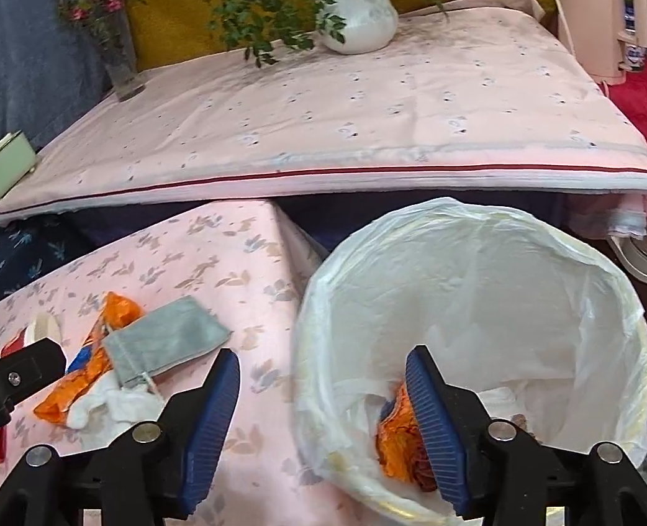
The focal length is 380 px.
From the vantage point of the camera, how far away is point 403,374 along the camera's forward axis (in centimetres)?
41.3

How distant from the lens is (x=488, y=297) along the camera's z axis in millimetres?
349

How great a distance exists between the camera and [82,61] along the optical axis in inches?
37.48

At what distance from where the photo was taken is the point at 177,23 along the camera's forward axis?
0.953 meters

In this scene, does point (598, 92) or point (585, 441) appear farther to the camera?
point (598, 92)

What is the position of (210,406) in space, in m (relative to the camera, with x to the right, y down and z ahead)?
(-0.029, 0.037, 0.091)

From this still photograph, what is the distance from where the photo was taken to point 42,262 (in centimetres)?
70.5

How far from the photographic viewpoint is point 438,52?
0.571 meters

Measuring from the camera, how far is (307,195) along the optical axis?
44.9 centimetres

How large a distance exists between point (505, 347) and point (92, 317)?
44.7cm

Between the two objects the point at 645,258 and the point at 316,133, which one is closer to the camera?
the point at 316,133

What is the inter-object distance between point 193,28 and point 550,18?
38.60 inches

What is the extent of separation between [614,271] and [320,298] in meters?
0.221

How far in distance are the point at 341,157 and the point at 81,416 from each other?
1.096 feet

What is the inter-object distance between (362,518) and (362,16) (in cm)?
71.5

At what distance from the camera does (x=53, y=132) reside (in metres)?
0.953

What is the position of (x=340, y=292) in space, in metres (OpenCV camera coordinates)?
(0.013, 0.022, 0.291)

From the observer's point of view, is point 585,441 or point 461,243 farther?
point 461,243

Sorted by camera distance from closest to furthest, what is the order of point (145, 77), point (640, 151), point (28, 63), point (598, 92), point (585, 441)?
point (585, 441)
point (640, 151)
point (598, 92)
point (28, 63)
point (145, 77)

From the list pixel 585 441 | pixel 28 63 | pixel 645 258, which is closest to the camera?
pixel 585 441

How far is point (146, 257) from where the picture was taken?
412mm

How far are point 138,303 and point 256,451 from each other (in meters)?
0.213

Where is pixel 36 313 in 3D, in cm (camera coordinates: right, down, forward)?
(-37.3, 6.6, 39.6)
